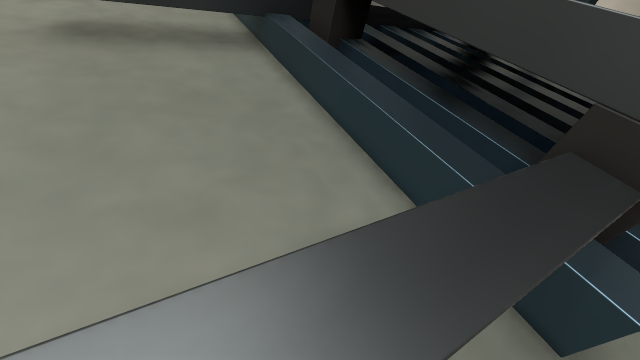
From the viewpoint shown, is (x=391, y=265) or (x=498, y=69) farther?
(x=498, y=69)

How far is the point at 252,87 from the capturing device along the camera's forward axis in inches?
20.88

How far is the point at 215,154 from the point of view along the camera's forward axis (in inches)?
14.29

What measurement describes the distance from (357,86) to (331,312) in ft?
1.27

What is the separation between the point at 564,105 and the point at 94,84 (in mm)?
945

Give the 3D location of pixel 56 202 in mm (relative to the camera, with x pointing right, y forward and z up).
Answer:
(-265, 264, -23)

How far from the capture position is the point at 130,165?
1.044 feet

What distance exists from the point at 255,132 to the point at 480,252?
35.1cm

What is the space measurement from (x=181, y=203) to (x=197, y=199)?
0.66 inches

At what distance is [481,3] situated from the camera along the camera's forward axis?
0.33 meters

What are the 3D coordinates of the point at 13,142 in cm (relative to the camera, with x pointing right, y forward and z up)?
(-35.9, 30.8, 4.4)

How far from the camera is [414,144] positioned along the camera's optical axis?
1.143ft

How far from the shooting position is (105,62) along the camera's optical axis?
48.6cm

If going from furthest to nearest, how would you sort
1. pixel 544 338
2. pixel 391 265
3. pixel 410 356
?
pixel 544 338
pixel 391 265
pixel 410 356

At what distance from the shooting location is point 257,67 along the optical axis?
608 millimetres

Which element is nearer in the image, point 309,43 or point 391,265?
point 391,265

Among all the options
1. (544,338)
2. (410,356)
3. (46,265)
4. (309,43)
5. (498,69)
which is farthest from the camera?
(498,69)

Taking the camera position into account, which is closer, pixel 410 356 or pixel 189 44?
pixel 410 356

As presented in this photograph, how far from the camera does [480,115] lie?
0.45 m

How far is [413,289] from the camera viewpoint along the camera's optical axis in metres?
0.13

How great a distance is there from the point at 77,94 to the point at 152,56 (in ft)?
0.63

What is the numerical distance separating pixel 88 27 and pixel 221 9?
0.952 ft

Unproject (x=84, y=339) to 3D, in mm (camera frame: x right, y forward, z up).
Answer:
(-80, 89, -54)
